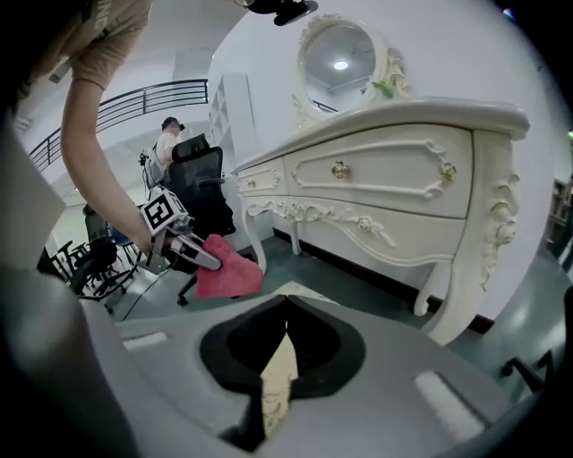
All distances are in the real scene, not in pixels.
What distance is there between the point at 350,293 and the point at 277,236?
41.15 inches

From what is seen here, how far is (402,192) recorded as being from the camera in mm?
157

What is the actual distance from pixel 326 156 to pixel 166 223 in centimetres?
33.4

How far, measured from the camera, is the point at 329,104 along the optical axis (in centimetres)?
57.2

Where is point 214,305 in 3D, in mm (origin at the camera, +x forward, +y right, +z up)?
(768, -498, -529)

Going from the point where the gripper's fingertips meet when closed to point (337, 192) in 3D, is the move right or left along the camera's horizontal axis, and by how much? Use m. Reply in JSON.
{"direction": "right", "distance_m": 0.107}

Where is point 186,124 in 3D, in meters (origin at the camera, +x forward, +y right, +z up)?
(2.309, -2.441, 2.456)

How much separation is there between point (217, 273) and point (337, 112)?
853 mm

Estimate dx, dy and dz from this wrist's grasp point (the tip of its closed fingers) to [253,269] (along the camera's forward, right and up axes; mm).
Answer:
(188, -72, -44)

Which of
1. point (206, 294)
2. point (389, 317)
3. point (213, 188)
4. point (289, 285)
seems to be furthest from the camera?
point (213, 188)

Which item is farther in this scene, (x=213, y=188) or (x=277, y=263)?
(x=277, y=263)

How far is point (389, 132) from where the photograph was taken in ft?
0.464

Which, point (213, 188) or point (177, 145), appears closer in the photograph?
point (213, 188)

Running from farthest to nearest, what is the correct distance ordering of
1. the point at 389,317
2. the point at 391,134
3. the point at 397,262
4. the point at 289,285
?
1. the point at 389,317
2. the point at 289,285
3. the point at 397,262
4. the point at 391,134

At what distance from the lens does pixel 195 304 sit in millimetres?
769

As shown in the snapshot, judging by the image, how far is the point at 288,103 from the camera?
0.780 meters

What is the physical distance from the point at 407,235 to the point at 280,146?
0.358 meters

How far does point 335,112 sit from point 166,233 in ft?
2.795

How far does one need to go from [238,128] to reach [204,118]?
2600 millimetres

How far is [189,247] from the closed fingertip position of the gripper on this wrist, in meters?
0.218

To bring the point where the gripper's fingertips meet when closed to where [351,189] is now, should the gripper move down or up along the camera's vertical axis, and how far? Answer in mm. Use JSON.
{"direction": "up", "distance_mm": 123}

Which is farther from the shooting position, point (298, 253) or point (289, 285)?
point (298, 253)

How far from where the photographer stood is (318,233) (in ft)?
3.342

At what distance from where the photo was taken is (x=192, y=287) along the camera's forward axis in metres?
0.921

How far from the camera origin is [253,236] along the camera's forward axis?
0.872 metres

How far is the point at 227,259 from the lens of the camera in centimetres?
27.2

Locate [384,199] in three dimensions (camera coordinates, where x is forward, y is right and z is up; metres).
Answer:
(0.184, 0.150, 0.043)
